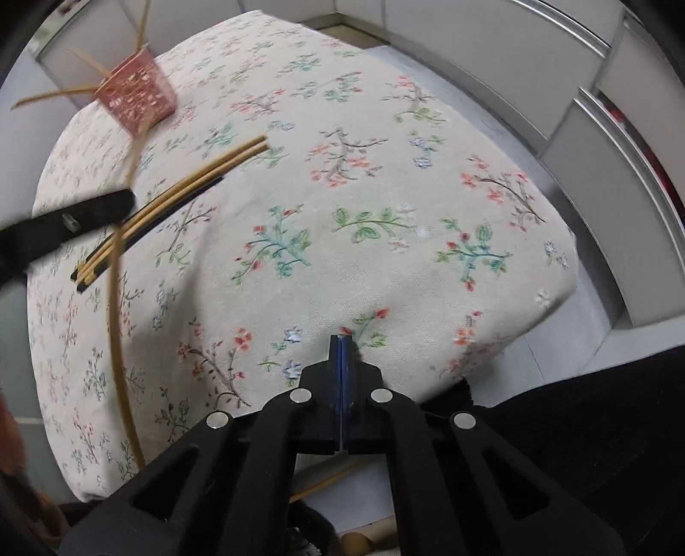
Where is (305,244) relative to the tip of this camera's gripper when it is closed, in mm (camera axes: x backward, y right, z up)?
(-14, -22, 56)

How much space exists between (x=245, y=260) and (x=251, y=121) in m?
0.130

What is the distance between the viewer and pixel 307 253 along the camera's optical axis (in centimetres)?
14.1

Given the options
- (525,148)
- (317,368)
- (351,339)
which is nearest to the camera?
(317,368)

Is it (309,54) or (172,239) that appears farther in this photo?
(309,54)

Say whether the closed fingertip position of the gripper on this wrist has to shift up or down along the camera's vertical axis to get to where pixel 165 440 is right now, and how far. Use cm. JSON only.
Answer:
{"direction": "down", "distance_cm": 6.7}

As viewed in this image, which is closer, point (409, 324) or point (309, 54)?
point (409, 324)

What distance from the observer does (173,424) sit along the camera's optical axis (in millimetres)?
120

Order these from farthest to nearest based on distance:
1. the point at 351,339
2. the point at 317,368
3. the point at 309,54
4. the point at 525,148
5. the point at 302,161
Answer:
the point at 525,148 → the point at 309,54 → the point at 302,161 → the point at 351,339 → the point at 317,368

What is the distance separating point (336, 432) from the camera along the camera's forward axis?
0.069m

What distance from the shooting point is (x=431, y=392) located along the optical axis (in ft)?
0.370

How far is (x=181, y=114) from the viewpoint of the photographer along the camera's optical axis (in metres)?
0.213

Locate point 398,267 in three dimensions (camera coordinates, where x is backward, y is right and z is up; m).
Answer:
(-0.132, 0.028, 0.006)

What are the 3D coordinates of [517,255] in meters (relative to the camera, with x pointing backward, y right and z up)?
(-0.124, 0.097, 0.013)

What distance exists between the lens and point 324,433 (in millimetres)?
66

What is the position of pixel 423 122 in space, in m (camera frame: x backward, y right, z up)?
(-0.159, 0.058, 0.112)

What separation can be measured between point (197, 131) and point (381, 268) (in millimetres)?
218

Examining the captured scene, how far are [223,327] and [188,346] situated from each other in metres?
0.029

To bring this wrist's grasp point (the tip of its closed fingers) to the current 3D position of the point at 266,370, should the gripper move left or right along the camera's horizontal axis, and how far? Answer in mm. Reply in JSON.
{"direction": "left", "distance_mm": 40}

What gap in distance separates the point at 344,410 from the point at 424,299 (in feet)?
0.229

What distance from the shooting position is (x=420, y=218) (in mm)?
138

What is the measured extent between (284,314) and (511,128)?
2.477 feet

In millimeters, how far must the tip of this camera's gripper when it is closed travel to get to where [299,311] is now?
31

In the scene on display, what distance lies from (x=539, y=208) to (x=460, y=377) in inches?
4.54

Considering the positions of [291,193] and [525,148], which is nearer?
[291,193]

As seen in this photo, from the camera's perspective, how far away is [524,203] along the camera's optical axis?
131mm

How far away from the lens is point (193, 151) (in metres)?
0.185
